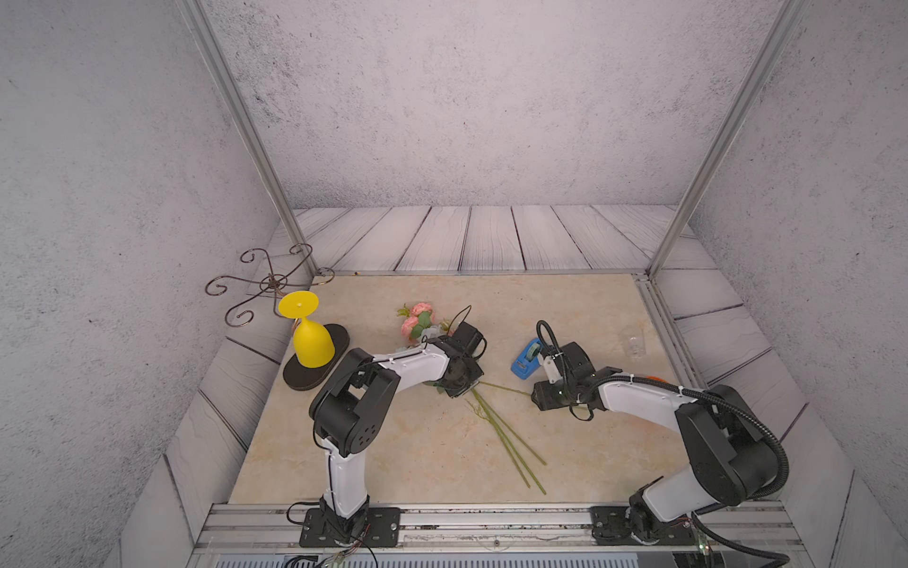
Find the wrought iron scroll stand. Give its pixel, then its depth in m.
(274, 282), 0.774 m
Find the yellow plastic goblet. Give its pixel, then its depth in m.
(312, 344), 0.770 m
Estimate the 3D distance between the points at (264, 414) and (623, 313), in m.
1.069
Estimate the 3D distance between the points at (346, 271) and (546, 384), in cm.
81.0
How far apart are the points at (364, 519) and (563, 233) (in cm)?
94.8
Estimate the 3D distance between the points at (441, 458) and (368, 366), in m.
0.410
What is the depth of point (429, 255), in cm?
122.7
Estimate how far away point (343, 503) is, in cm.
60.6
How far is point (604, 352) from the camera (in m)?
1.035
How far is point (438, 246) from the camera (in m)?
1.193
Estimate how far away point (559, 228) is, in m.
1.149
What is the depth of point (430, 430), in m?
0.885
